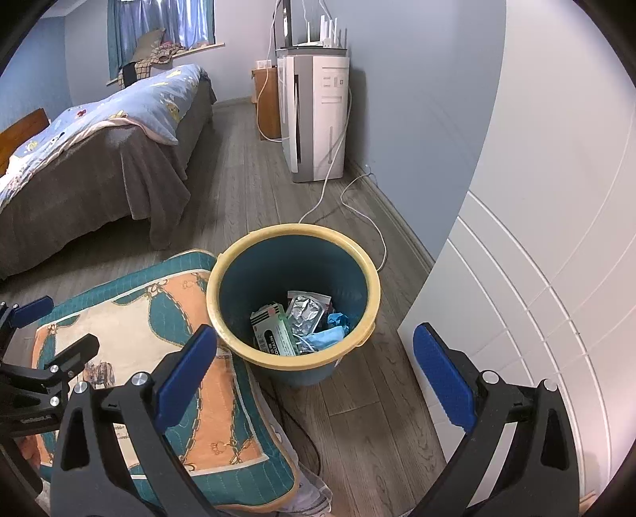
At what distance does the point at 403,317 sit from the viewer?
1.996 feet

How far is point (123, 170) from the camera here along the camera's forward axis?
1.817 ft

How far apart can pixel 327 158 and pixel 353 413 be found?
0.941m

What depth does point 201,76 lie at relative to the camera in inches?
52.51

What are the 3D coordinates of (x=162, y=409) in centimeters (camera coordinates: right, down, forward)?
(-4.8, 4.6, 5.5)

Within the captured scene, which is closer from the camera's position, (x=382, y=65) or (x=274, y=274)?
(x=274, y=274)

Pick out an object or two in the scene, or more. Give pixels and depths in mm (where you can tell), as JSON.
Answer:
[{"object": "blue quilt", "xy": [140, 104], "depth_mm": 559}, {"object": "white appliance", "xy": [314, 115], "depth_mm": 841}, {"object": "white cabinet", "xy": [537, 298]}, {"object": "silver foil pouch", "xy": [304, 312], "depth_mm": 481}]

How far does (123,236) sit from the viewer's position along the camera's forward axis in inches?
32.70

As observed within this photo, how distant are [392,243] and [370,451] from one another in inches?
24.30

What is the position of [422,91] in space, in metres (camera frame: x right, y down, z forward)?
(0.284, -0.445, 0.483)

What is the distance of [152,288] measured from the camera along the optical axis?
36.8 centimetres

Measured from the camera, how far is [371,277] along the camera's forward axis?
14.25 inches

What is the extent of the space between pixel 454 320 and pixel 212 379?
37.4 cm

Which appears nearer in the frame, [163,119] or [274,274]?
[274,274]

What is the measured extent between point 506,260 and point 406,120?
555mm

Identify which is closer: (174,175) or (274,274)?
(274,274)

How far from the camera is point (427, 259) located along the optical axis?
0.653m

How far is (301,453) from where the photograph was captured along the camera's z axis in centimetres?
38.8
